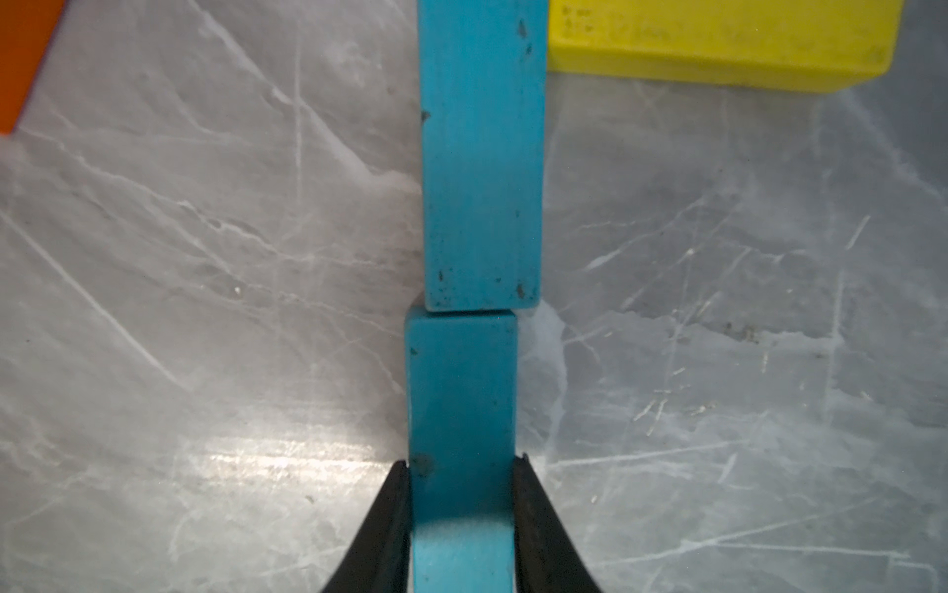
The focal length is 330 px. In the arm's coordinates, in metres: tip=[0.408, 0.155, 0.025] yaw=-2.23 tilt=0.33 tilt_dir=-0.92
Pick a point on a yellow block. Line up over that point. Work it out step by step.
Yellow block: pixel (718, 40)
Going straight down, the gripper lands at: (466, 479)
Gap right in the image ≈ 0.059 m
Gap up in the image ≈ 0.108 m
Image right, in the arm's axes = (cos(yaw), sin(yaw)) = (cos(-2.23), sin(-2.23)) = (-0.612, -0.790)
Image up, in the arm's axes = (-sin(yaw), cos(yaw)) = (0.790, -0.612)
Move = gap right × image right + gap up × image up = 0.059 × (-0.612, -0.790) + 0.108 × (0.790, -0.612) = (0.049, -0.113) m
Goal = tip + move = (0.408, 0.155) + (0.049, -0.113) = (0.457, 0.042) m
Distance to move = √(0.049² + (-0.113)²) = 0.123 m
Lined up to begin with (within 0.02 m)? 0.123 ≥ 0.02, so no
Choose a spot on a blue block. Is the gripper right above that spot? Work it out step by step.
Blue block: pixel (461, 401)
Going straight down, the gripper lands at: (466, 479)
Gap right in the image ≈ -0.002 m
Gap up in the image ≈ 0.025 m
Image right, in the arm's axes = (cos(yaw), sin(yaw)) = (cos(-2.23), sin(-2.23)) = (-0.612, -0.790)
Image up, in the arm's axes = (-sin(yaw), cos(yaw)) = (0.790, -0.612)
Move = gap right × image right + gap up × image up = -0.002 × (-0.612, -0.790) + 0.025 × (0.790, -0.612) = (0.021, -0.014) m
Goal = tip + move = (0.408, 0.155) + (0.021, -0.014) = (0.429, 0.141) m
Distance to move = √(0.021² + (-0.014)²) = 0.025 m
Lined up (within 0.02 m)? 0.025 ≥ 0.02, so no
